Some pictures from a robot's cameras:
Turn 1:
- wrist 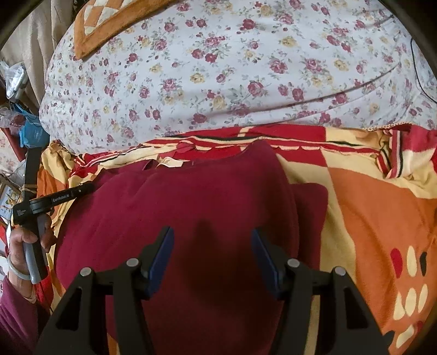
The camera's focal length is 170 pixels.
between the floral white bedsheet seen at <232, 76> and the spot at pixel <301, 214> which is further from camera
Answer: the floral white bedsheet seen at <232, 76>
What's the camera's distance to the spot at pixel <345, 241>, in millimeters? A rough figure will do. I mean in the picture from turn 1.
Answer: approx. 118 mm
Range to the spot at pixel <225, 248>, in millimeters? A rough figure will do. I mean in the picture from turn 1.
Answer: approx. 128 mm
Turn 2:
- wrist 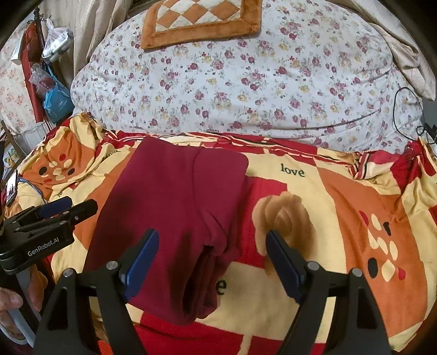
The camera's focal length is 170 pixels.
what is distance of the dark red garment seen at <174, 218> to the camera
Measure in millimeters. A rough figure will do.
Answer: approx. 181 mm
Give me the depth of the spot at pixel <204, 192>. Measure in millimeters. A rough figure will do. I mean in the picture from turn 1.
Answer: approx. 166 mm
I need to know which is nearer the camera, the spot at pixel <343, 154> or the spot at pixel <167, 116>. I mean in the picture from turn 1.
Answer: the spot at pixel <343, 154>
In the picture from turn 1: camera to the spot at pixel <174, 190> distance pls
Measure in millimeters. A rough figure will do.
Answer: approx. 180 mm
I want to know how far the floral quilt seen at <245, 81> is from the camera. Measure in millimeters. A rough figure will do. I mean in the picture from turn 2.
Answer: approx. 384 mm
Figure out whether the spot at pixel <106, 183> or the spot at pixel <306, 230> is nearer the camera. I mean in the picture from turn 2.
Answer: the spot at pixel <306, 230>
